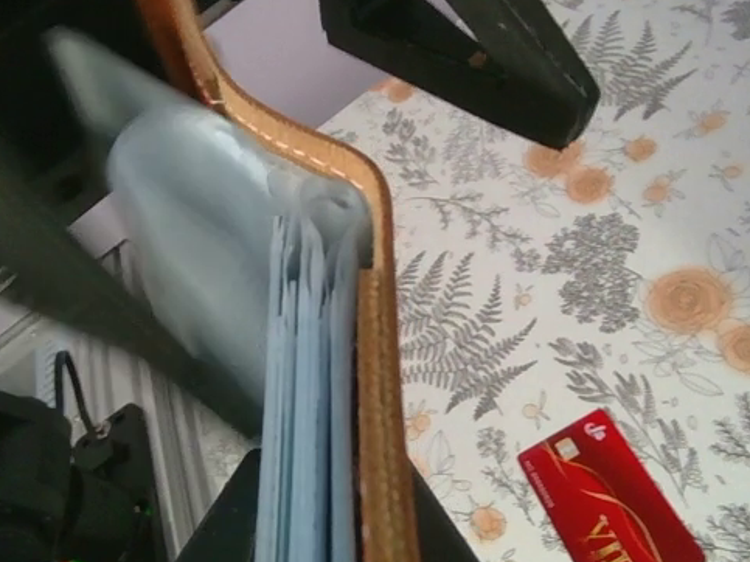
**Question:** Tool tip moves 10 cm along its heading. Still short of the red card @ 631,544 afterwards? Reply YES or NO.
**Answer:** YES

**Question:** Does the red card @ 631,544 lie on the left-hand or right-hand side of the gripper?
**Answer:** right

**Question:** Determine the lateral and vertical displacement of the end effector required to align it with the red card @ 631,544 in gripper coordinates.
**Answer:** right 14.1 cm, then down 19.1 cm

